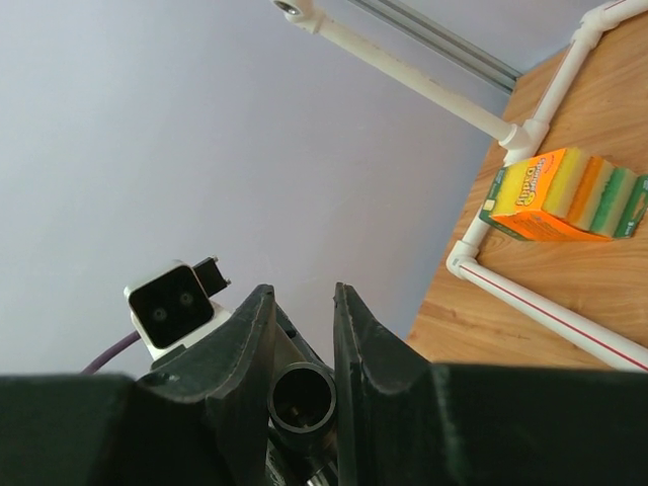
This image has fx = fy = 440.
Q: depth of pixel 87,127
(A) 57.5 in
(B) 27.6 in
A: B
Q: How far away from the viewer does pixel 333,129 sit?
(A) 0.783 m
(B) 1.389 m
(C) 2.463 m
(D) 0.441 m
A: A
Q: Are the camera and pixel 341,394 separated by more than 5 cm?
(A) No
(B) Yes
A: B
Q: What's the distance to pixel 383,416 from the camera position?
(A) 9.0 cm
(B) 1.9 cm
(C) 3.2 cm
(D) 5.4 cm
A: D
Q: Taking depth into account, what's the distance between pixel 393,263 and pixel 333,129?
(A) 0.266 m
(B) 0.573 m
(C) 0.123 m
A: A
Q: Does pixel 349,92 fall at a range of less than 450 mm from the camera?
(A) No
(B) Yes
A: A
